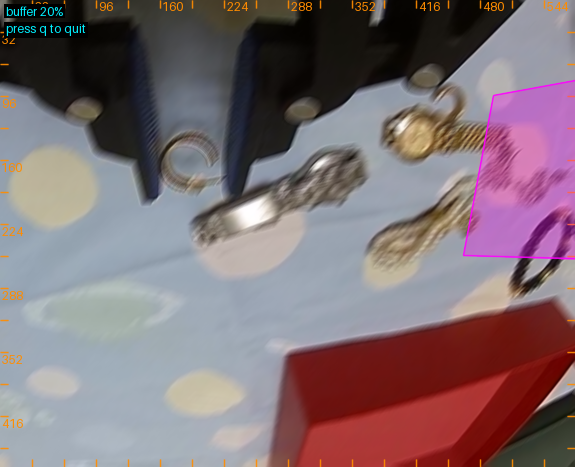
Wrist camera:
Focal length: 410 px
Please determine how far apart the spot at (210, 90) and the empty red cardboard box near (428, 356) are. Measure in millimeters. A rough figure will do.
191 mm

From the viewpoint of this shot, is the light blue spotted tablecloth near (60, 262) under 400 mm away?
Yes

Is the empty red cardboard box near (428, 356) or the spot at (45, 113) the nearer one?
The spot at (45, 113)

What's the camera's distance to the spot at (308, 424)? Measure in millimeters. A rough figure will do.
191 mm

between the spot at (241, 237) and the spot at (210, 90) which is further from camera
The spot at (241, 237)

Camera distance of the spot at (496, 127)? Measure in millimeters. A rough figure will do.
181 mm

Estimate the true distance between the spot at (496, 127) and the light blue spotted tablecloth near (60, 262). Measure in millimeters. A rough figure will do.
211 mm

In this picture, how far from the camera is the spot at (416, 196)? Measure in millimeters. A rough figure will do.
191 mm

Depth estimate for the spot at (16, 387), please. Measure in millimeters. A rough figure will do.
186 mm

